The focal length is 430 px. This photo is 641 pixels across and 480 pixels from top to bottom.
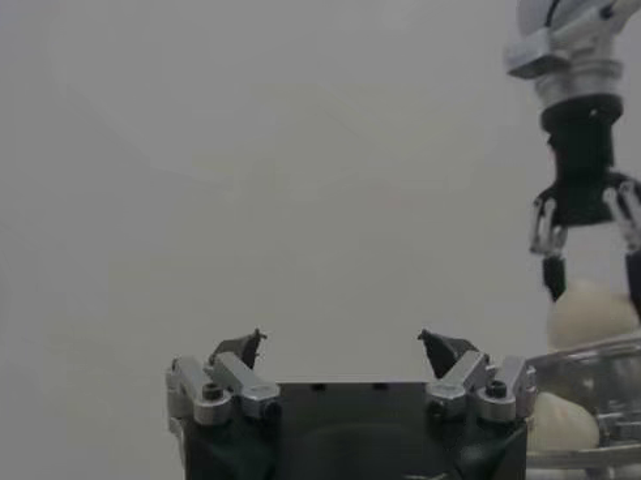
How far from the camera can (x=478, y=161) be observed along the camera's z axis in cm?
67.2

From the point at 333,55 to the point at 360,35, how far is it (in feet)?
0.18

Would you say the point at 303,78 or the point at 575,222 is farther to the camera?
the point at 303,78

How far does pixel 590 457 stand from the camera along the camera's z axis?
248 millimetres

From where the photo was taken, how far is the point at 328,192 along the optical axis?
0.62 meters

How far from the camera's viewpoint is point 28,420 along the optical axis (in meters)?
0.53

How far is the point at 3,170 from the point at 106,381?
0.30m

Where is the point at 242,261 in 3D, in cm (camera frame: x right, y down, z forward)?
(-10.8, 3.0, 59.2)

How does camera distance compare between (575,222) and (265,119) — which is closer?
(575,222)

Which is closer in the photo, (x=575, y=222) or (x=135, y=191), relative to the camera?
(x=575, y=222)

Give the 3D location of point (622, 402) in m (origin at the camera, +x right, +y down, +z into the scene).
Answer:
(0.311, 0.167, 0.438)

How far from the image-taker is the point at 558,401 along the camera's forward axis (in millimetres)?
418

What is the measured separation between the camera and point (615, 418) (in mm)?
435

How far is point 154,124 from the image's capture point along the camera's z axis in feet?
1.91

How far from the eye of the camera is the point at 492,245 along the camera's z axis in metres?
0.67

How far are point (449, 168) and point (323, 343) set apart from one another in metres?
0.33

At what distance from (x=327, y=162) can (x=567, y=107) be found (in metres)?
0.33

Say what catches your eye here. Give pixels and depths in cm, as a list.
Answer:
- baozi (594, 316): 34.7 cm
